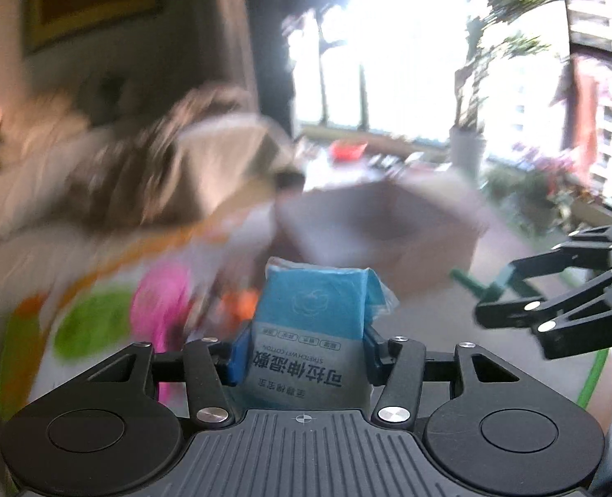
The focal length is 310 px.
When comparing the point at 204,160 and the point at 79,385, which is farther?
the point at 204,160

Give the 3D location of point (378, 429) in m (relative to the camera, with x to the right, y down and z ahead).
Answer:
(0.015, 0.038, 0.055)

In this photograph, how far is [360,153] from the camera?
2.676 m

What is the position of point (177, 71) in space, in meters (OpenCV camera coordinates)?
(-0.565, -0.780, 1.108)

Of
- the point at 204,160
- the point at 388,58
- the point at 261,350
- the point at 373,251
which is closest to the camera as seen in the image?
the point at 261,350

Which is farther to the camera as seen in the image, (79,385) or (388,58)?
(388,58)

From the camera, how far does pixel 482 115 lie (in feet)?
5.241

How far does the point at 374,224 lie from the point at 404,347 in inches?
14.75

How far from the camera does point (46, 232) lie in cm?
77.1

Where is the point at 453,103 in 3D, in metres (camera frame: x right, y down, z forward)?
(0.979, -0.958, 1.702)

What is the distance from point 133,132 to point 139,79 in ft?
0.889

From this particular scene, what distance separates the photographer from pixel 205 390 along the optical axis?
0.069 m

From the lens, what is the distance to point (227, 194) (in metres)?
0.726

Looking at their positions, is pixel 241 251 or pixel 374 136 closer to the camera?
pixel 241 251

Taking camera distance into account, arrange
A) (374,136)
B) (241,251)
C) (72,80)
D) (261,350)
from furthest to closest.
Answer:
(374,136) → (72,80) → (241,251) → (261,350)

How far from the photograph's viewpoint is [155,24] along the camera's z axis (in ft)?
3.306

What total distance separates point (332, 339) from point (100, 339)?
304 mm

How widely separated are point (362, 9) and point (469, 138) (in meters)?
1.706

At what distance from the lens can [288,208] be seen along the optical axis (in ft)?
1.430

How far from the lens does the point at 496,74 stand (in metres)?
1.577

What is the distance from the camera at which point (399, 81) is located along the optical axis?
237.4cm

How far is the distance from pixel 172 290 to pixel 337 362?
0.242 metres

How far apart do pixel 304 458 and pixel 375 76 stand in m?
3.091
